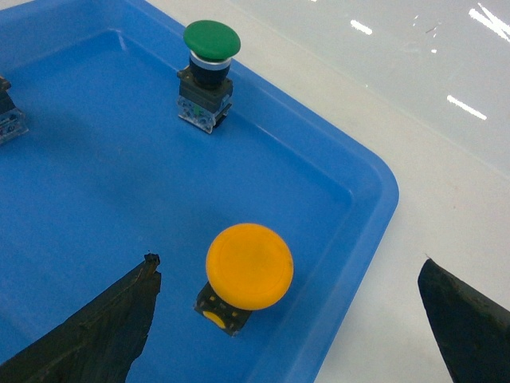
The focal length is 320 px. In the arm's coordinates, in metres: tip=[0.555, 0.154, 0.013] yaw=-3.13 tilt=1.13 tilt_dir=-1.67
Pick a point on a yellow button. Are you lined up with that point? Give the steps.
Yellow button: at (248, 272)
Going straight down, the gripper lands at: (261, 301)
Offset right in the image ≈ -0.006 m
Offset up in the image ≈ 0.012 m
Image right, in the arm's axes = (cos(yaw), sin(yaw)) = (cos(-3.13), sin(-3.13)) = (-1.000, -0.012)
Image up, in the arm's axes = (-sin(yaw), cos(yaw)) = (0.012, -1.000)
Move = offset right · image right + offset up · image up = -0.006 · (-1.000, -0.012) + 0.012 · (0.012, -1.000) = (0.006, -0.012) m
Goal = tip + move = (0.555, 0.154) + (0.006, -0.012) = (0.561, 0.142) m
Distance to move = √(0.006² + (-0.012)²) = 0.013 m
Lined up (within 0.02 m)? 0.013 < 0.02, so yes
